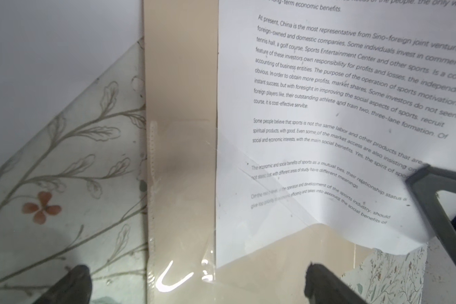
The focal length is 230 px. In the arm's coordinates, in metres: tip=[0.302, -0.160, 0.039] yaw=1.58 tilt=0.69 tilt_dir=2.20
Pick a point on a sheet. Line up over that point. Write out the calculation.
Sheet: pixel (384, 48)
Where the gripper would land: (161, 243)
Gap right in the image ≈ 0.128 m
Gap up in the image ≈ 0.104 m
Image right, in the arm's axes = (cos(yaw), sin(yaw)) = (cos(1.58), sin(1.58)) = (-0.009, 1.000)
Image up, in the arm's axes = (-sin(yaw), cos(yaw)) = (-1.000, -0.009)
Move = gap right × image right + gap up × image up = 0.128 × (-0.009, 1.000) + 0.104 × (-1.000, -0.009) = (-0.105, 0.127) m
Target = tip + move = (0.302, -0.160) + (-0.105, 0.127) = (0.197, -0.033) m
Length of the move = √((-0.105)² + 0.127²) = 0.165 m
Lined up already (within 0.02 m)? 0.165 ≥ 0.02, so no
